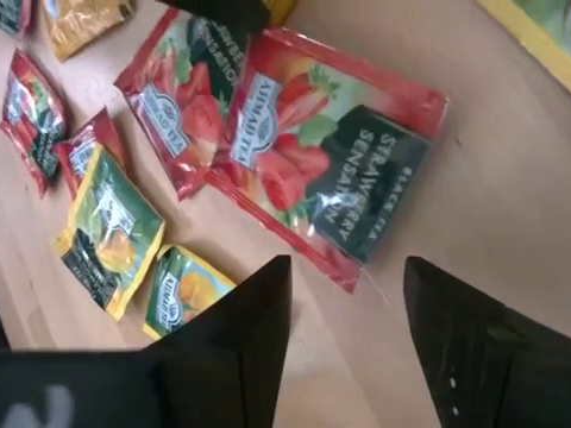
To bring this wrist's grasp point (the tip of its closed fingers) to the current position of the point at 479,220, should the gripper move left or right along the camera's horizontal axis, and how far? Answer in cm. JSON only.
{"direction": "right", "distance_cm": 3.5}

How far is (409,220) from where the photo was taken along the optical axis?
11.6 centimetres

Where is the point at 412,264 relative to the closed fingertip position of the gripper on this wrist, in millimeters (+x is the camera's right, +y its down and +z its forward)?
(14, -5, -9)

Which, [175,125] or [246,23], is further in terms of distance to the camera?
[175,125]

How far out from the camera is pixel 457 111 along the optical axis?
0.339 feet

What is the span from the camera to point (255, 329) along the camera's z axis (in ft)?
0.218

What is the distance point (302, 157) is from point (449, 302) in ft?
0.217

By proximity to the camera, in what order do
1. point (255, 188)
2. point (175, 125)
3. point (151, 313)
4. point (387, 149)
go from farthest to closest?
point (151, 313)
point (175, 125)
point (255, 188)
point (387, 149)

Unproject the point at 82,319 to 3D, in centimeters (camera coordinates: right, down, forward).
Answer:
(-13.1, 6.8, 26.1)

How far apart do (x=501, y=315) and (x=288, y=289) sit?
0.049m

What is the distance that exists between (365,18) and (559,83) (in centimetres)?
5.7

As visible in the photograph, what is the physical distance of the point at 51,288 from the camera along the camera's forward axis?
0.282 meters

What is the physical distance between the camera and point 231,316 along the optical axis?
0.070 metres

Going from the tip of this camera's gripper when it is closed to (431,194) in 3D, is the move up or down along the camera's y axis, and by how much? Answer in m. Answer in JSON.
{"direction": "up", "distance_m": 0.024}

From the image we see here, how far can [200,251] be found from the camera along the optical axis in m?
0.178

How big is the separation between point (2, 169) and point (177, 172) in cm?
21.3

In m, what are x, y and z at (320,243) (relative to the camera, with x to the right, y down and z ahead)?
(0.012, 0.010, 0.126)

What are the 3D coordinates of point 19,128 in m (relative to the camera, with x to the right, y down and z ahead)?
(-0.174, -0.056, 0.267)

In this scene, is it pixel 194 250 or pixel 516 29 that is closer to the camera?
pixel 516 29

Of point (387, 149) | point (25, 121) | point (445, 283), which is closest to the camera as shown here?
point (445, 283)

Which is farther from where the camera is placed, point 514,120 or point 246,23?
point 246,23

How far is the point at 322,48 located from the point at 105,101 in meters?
0.140

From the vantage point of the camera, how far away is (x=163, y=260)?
18.6 cm

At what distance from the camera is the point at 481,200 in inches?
4.03

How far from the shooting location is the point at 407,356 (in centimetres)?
12.2

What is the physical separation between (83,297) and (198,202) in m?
0.134

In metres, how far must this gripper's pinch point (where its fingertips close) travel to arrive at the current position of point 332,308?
0.033
